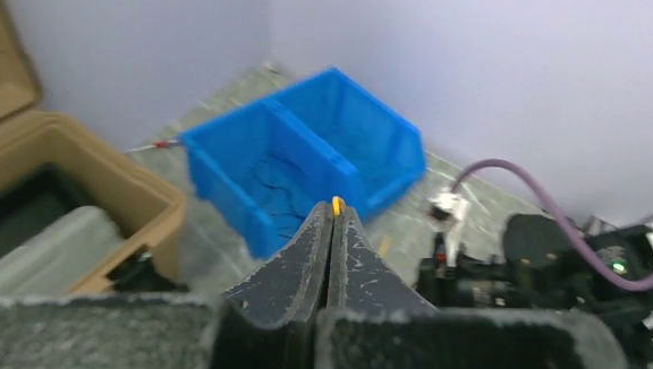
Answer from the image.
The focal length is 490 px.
the spot at pixel (332, 112) distance to camera = 89.8 cm
the spot at pixel (36, 179) depth (from camera) = 61.7 cm
the spot at pixel (218, 144) depth estimate = 75.1 cm
nearest pick (the spot at pixel (517, 260), the spot at pixel (585, 149)) = the spot at pixel (517, 260)
distance camera to the spot at pixel (287, 126) = 75.1 cm
the spot at pixel (203, 28) depth (from camera) = 83.0 cm
range the spot at pixel (218, 144) to the spot at pixel (287, 126) = 10.8 cm
3D distance between the spot at pixel (203, 28) and the spot at pixel (585, 149) = 66.7 cm
